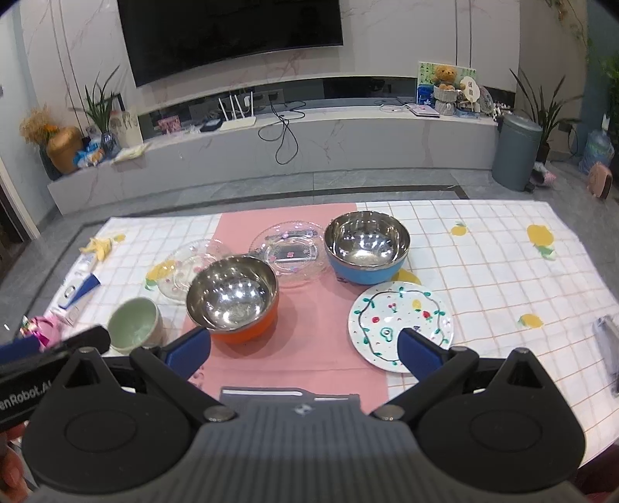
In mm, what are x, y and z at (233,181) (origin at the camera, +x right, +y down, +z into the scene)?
(-411, -462, 1596)

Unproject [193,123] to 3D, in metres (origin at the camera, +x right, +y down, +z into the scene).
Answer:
(-0.707, -0.871, 1.590)

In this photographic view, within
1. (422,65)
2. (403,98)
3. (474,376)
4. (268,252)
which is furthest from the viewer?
(403,98)

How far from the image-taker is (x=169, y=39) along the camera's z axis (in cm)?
110.8

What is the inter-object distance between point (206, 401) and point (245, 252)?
479 mm

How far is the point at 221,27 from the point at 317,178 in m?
1.01

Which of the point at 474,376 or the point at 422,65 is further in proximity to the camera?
the point at 422,65

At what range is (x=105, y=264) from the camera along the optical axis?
0.56 m

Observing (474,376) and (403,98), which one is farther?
(403,98)

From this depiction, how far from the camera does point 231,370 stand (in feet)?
1.20

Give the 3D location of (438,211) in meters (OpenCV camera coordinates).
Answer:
(0.281, -0.105, 0.561)

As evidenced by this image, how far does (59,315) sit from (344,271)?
560mm

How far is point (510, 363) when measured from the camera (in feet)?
0.23

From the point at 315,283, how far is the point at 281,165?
1215mm

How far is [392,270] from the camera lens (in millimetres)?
396

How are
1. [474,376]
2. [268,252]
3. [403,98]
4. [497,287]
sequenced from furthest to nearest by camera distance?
[403,98], [268,252], [497,287], [474,376]

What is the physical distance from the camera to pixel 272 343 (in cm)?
39.0

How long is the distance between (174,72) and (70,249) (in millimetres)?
1238

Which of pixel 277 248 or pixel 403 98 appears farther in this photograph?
pixel 403 98

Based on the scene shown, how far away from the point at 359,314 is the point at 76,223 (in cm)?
213.8

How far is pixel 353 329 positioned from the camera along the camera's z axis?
1.252ft

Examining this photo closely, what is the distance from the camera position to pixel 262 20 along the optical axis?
3.564 ft

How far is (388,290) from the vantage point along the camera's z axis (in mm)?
423
